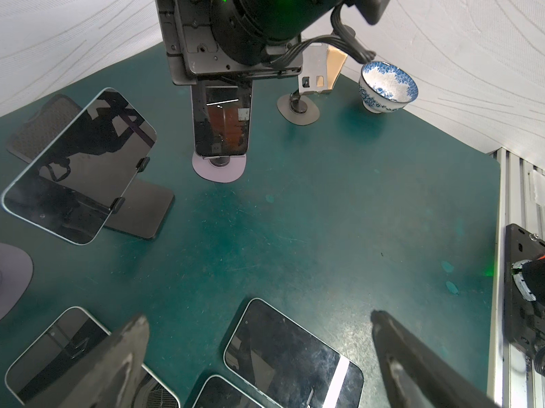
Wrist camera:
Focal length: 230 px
the flat phone seen at 53,349 depth estimate (cm): 20.9
the point at 319,313 depth value (cm): 28.7
deeper of the point at 345,293 and the point at 99,308: point at 345,293
